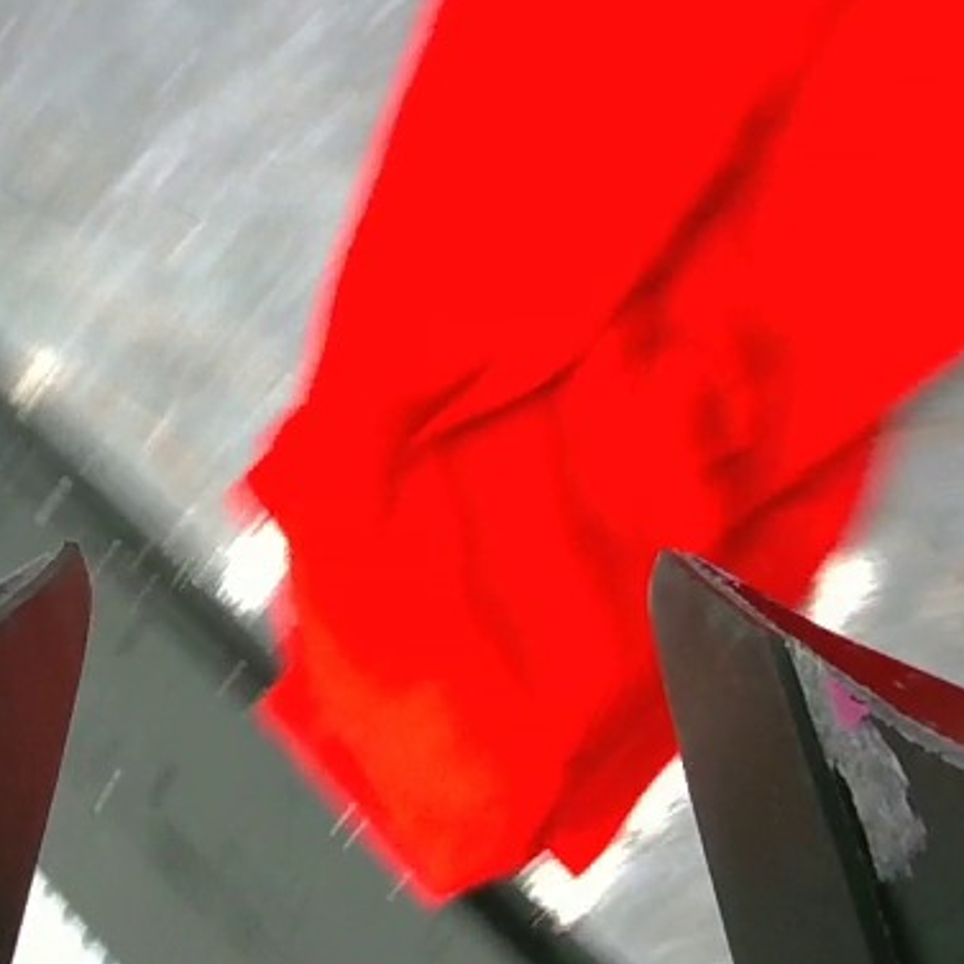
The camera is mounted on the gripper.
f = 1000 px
Distance of the red cloth located at (776, 103) from the gripper fingertips? Measure in m. Number only.

0.193

